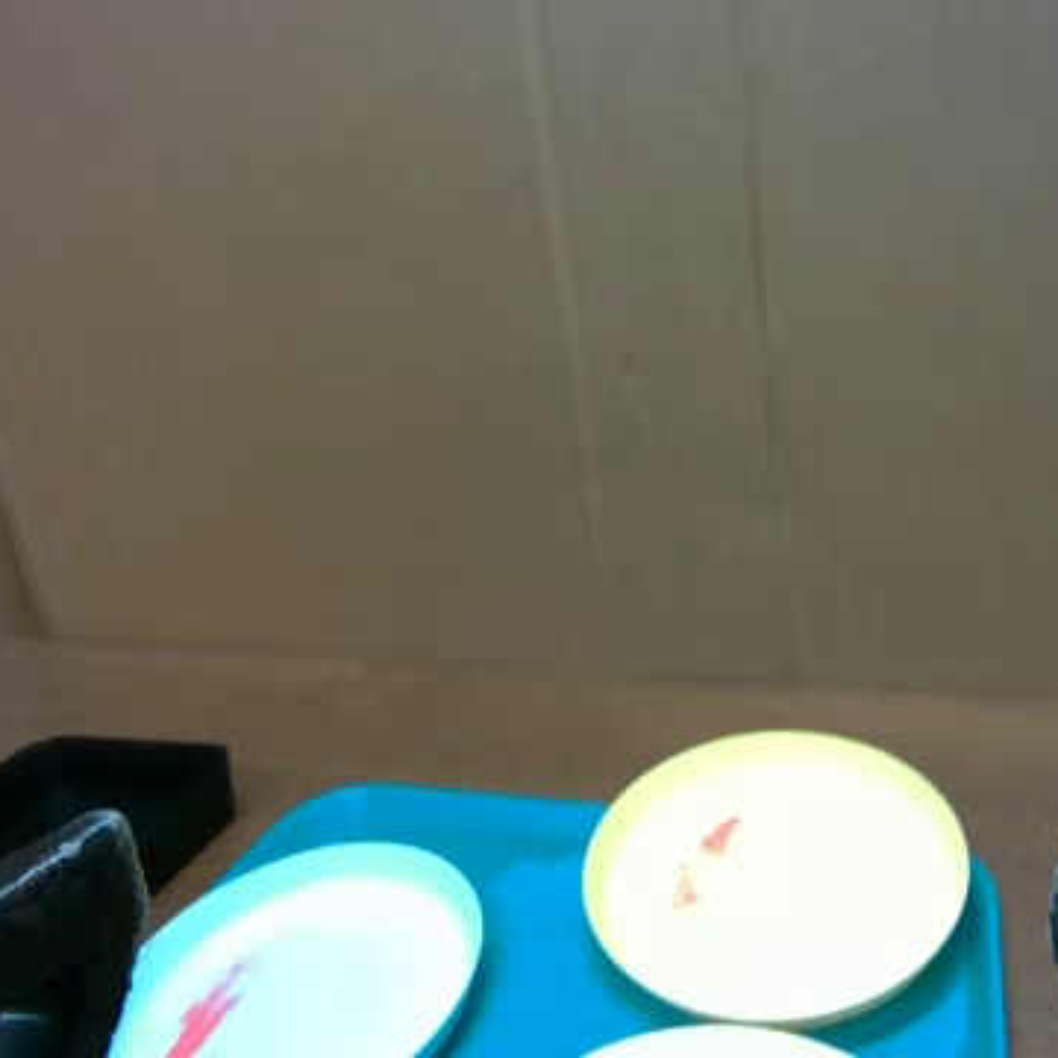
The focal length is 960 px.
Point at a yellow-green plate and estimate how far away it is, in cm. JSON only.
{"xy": [780, 865], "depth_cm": 48.8}
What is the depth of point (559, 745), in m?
0.66
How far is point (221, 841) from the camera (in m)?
0.61
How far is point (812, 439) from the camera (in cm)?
62.7
